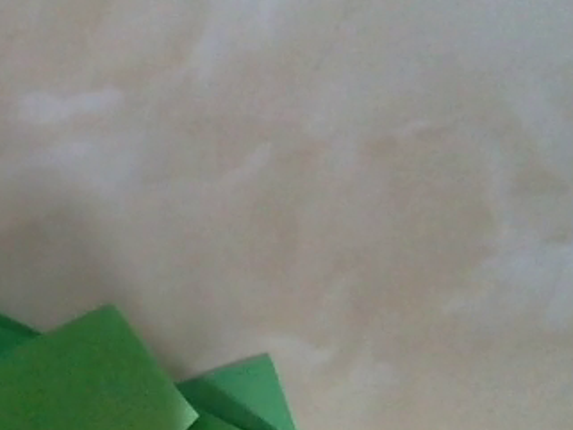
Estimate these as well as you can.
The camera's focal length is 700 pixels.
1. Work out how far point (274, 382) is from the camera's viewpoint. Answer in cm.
About 8.9 centimeters.
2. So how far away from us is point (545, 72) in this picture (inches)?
About 3.4 inches.
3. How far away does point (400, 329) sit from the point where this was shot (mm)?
About 89 millimeters.
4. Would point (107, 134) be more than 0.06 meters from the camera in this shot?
Yes.
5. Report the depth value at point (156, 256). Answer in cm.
About 8.8 centimeters.
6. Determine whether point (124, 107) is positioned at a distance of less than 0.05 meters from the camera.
No.
